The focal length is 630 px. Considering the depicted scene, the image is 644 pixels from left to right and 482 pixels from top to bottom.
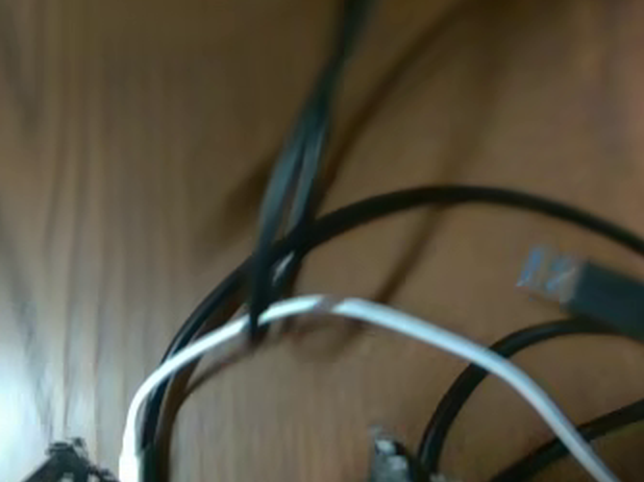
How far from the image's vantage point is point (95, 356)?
7.31 inches

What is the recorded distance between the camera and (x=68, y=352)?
0.186 metres

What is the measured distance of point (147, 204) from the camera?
0.655 ft

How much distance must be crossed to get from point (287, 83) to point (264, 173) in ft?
0.108

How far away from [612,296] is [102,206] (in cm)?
15.8

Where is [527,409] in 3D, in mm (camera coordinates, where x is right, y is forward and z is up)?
(58, 189, -49)

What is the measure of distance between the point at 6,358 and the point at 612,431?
0.597 ft

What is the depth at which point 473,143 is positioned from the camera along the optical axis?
210 mm

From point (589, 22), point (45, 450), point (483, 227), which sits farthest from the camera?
point (589, 22)

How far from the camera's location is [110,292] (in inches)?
7.54

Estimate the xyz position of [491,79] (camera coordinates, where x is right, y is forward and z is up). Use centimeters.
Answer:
(5.3, 21.6, 5.2)

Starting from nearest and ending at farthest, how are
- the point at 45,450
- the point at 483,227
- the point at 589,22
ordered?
the point at 45,450 < the point at 483,227 < the point at 589,22

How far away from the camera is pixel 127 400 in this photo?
0.601ft

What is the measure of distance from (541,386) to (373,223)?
0.222 ft

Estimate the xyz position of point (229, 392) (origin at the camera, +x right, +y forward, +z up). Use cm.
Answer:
(-2.8, 18.5, -4.6)

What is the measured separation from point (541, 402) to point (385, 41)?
124 mm

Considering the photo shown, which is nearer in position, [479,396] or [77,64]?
[479,396]

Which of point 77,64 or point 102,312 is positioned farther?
point 77,64

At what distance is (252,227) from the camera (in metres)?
0.199

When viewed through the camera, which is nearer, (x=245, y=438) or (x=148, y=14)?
(x=245, y=438)

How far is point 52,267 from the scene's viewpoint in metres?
0.192

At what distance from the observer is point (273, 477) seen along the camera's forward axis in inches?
7.08

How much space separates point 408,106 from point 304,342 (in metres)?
0.084
